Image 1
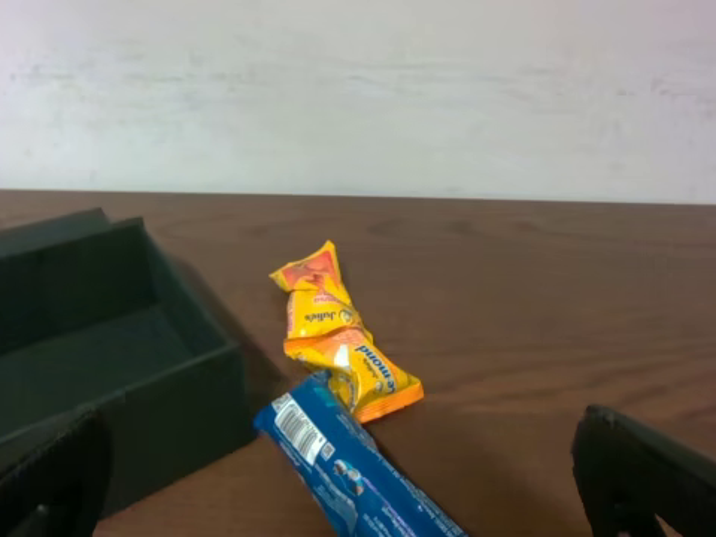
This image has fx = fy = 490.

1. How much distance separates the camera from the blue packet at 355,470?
23.1cm
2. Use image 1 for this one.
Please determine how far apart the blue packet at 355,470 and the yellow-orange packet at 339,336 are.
10.6cm
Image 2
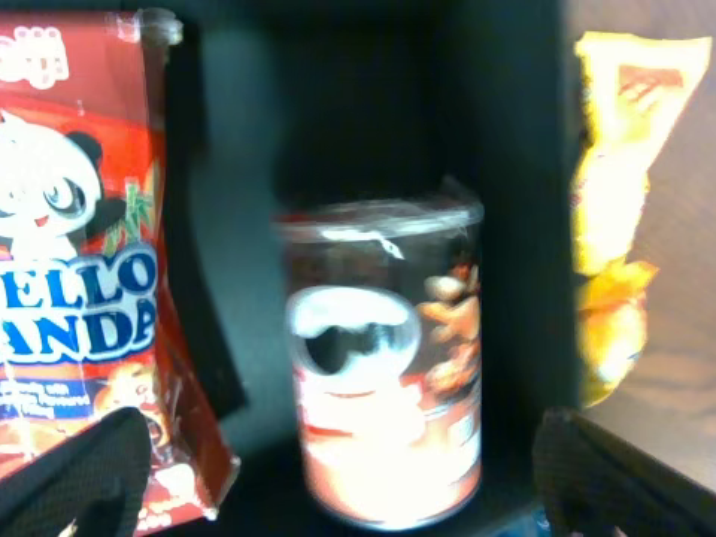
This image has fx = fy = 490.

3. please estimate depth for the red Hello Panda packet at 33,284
11.4cm
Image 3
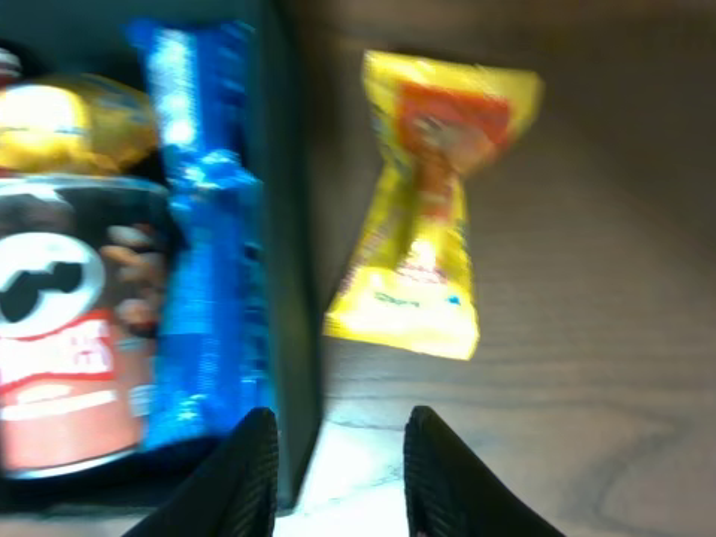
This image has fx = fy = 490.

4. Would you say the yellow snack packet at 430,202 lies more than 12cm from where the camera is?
yes
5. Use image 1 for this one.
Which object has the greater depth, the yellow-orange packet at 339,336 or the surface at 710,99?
the surface at 710,99
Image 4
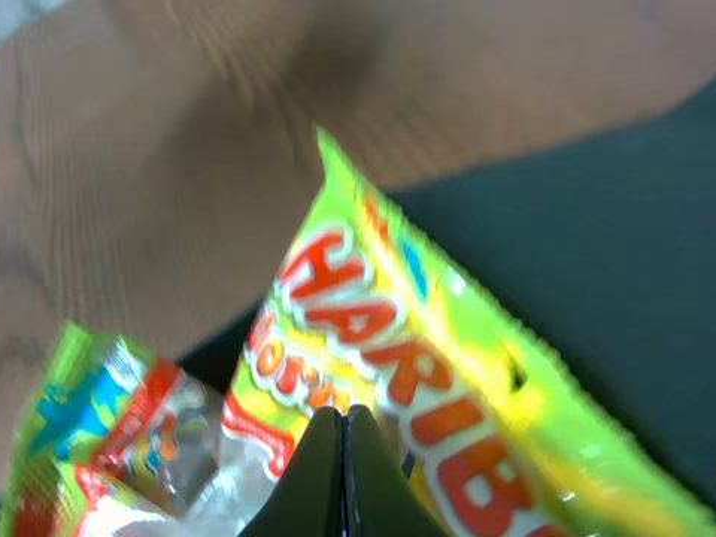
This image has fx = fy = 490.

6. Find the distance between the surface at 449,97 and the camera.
29.9cm
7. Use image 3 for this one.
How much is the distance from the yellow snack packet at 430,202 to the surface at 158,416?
12.8cm
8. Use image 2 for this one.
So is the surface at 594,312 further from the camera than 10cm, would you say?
yes
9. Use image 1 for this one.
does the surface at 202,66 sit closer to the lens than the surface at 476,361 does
no
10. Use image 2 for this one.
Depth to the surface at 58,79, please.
11.0cm
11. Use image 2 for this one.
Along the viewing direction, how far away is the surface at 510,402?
20.4cm
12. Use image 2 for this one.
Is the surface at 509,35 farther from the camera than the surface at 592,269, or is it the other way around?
the surface at 592,269
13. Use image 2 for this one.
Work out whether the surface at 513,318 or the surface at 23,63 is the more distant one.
the surface at 513,318
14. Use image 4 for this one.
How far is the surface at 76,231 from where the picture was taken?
34.1cm
